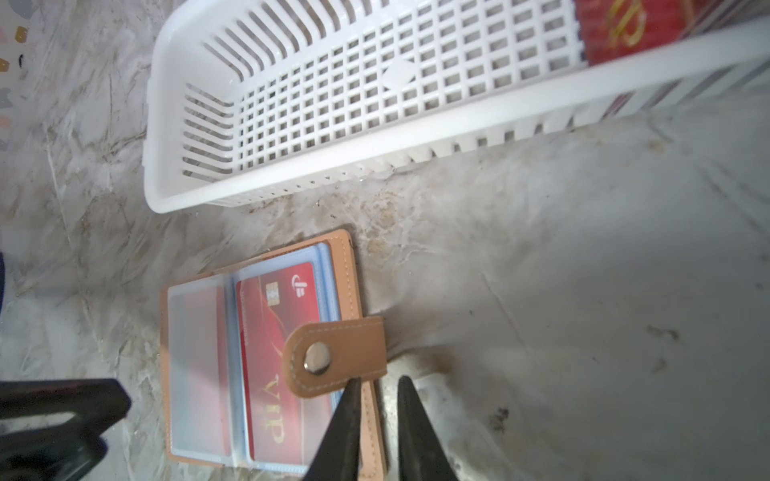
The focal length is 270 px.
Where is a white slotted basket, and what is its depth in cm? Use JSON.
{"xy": [300, 94], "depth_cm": 15.2}
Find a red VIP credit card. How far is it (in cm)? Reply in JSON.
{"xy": [287, 421], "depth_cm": 12.9}
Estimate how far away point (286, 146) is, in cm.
15.5
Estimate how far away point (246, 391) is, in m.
0.141
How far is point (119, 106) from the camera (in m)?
0.261
